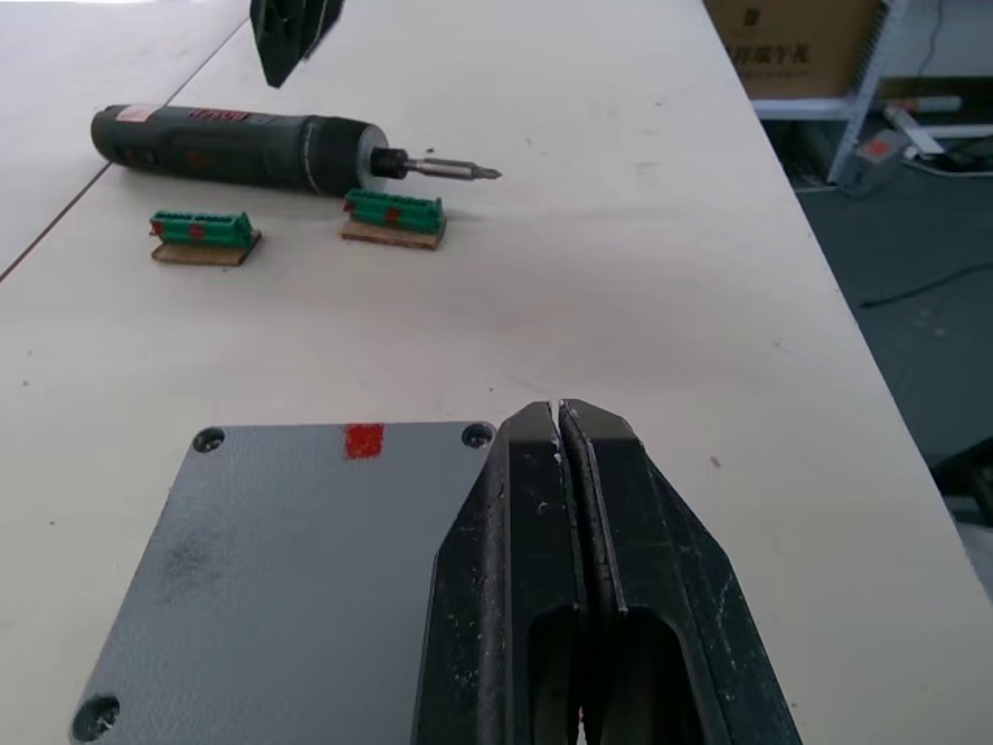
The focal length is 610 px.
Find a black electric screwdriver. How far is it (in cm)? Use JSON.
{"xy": [329, 155], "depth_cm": 29.3}
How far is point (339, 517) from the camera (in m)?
0.135
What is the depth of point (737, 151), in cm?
34.2
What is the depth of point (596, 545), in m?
0.064
